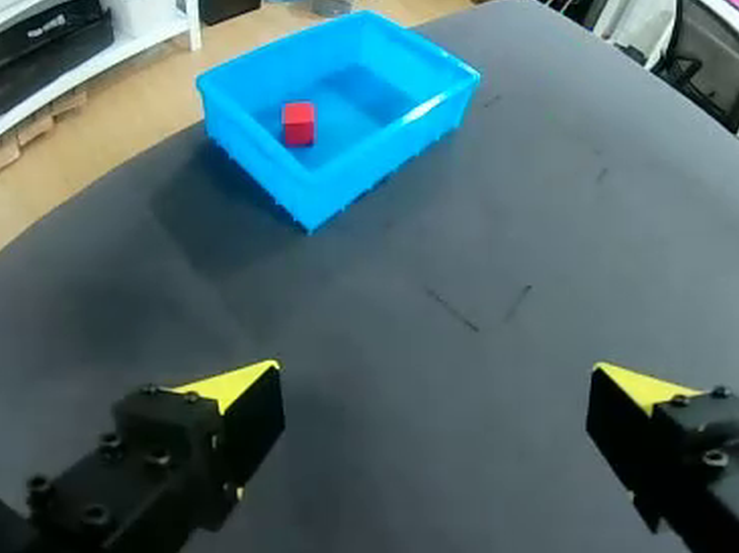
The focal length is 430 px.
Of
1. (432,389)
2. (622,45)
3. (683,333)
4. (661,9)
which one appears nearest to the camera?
(432,389)

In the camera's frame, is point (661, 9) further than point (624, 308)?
Yes

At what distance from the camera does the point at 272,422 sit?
11.2cm

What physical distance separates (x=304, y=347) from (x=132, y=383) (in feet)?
0.44

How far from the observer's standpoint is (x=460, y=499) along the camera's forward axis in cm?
25.6

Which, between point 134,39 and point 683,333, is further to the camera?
point 134,39

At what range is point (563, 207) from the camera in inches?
15.56

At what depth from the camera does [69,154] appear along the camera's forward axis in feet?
4.01

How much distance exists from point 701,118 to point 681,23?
888 millimetres

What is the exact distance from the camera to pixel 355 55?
1.491ft

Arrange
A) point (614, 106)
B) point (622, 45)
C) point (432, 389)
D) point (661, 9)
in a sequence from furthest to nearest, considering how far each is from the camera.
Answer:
point (622, 45)
point (661, 9)
point (614, 106)
point (432, 389)

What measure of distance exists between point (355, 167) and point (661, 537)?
393 millimetres

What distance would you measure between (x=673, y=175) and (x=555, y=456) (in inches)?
16.69

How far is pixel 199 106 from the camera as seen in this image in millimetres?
1407

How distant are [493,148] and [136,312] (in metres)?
0.38

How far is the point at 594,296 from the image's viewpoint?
345 millimetres

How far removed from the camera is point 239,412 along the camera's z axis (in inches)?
3.63

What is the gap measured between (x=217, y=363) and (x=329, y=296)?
3.86 inches

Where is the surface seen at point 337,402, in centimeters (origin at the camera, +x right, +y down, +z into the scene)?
(-2.4, 8.6, 28.4)

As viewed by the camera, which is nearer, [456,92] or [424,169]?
[456,92]

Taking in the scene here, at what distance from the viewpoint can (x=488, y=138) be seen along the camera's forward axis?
1.422 ft

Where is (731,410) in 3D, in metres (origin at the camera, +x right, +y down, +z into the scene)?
(0.071, 0.031, 0.060)

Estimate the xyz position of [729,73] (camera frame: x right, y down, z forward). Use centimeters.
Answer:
(111.5, -60.2, 85.9)
